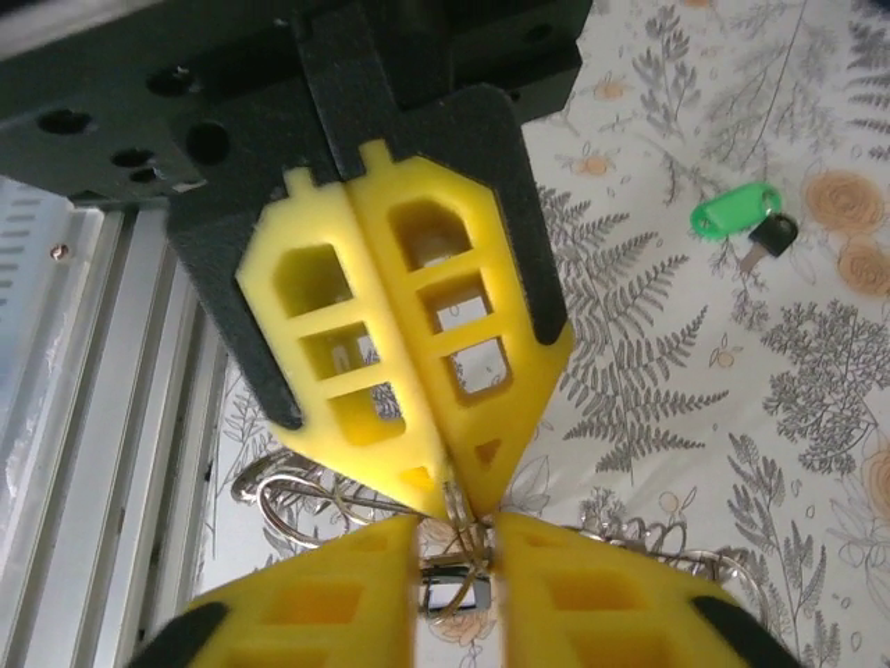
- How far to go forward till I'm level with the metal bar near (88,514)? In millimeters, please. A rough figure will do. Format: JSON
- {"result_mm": 119}
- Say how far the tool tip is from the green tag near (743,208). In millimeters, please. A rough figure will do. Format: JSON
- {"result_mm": 259}
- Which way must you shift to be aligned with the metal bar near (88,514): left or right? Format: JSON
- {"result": "left"}
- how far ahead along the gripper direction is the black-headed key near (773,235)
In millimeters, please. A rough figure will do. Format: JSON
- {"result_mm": 198}
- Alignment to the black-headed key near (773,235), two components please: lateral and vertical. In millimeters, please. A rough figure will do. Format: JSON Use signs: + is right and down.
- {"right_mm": 165, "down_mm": -1}
